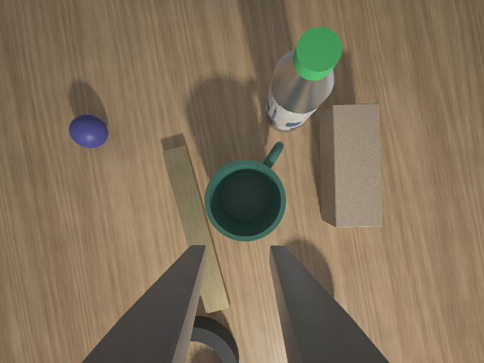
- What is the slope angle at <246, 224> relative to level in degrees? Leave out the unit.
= 82
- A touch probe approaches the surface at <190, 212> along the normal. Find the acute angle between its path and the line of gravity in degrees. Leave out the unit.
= 0
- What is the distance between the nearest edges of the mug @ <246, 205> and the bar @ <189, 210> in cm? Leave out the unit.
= 2
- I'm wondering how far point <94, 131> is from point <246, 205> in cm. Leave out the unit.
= 20
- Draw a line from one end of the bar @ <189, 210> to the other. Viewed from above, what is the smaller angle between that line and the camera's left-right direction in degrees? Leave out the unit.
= 75
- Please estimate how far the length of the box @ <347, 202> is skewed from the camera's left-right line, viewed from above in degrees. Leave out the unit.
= 89
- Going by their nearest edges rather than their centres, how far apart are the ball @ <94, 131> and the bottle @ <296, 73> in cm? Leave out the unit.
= 20
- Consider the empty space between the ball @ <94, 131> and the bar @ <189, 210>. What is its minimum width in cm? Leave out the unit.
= 7
